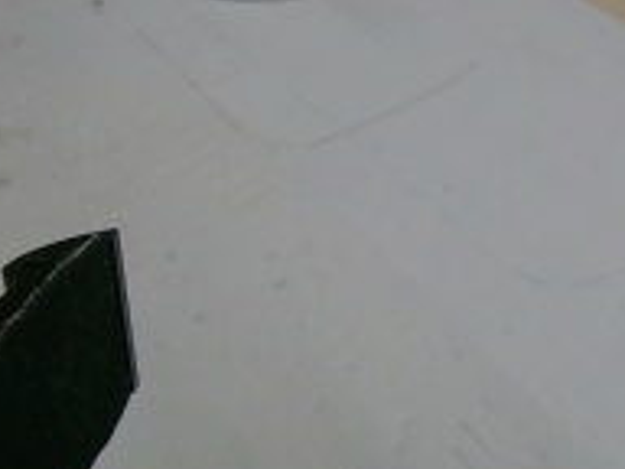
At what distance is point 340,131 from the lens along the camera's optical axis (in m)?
0.330

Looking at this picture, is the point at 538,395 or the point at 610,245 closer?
the point at 538,395

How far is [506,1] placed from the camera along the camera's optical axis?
41.9 cm

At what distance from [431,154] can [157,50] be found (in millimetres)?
153

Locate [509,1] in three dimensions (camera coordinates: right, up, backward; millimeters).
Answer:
(120, 141, -419)

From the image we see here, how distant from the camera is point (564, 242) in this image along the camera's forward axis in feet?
0.936

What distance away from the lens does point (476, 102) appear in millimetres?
349

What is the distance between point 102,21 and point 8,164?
11.6cm

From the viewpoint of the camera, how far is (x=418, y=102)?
0.347 metres

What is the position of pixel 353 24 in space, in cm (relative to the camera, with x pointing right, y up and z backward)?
(2.4, 11.7, -39.3)

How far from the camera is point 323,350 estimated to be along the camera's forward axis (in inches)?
9.82

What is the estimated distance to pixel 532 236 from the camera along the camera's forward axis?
0.288m

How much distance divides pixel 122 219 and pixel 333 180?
0.088 m

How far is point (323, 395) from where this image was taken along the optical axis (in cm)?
23.8

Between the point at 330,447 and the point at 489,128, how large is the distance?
180mm

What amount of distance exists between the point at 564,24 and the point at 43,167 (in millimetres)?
293

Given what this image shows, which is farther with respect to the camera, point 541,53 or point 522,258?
point 541,53

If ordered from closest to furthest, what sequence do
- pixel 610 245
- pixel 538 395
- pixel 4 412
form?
pixel 4 412
pixel 538 395
pixel 610 245

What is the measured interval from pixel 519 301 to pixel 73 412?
213 mm

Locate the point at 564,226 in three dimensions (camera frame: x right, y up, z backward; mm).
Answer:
(107, 3, -292)

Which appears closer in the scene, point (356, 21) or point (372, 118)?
point (372, 118)

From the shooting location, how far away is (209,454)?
0.224m

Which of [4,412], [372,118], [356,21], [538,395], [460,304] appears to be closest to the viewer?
[4,412]
